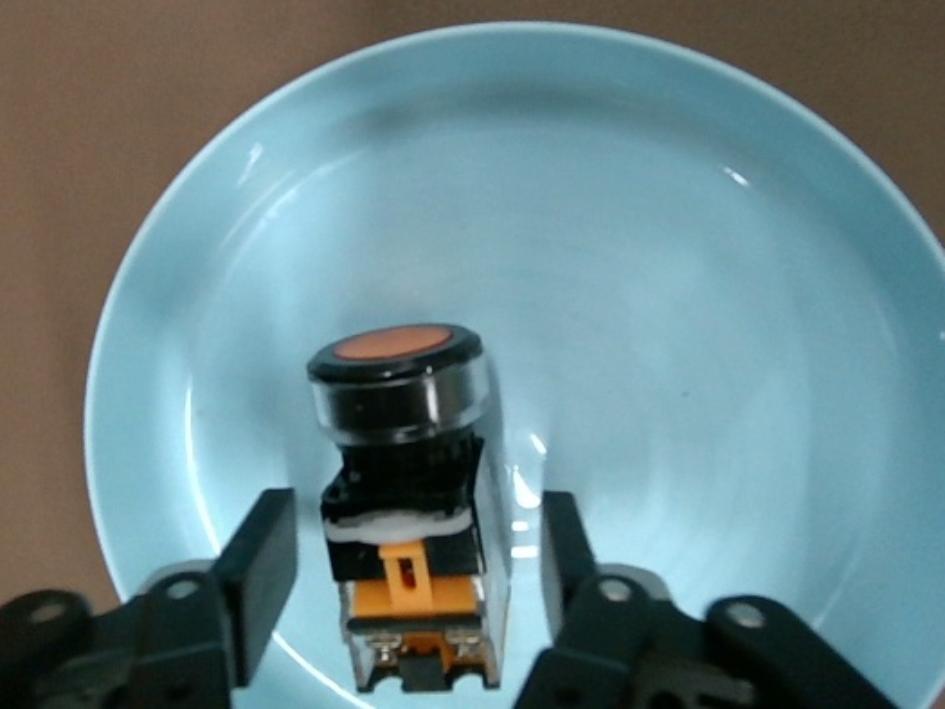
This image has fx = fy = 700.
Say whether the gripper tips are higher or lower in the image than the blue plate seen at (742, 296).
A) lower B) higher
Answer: A
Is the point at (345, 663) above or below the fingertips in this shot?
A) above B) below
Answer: B
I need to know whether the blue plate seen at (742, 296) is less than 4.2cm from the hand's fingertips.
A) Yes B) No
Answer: B
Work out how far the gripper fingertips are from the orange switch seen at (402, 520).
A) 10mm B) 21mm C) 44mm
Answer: C
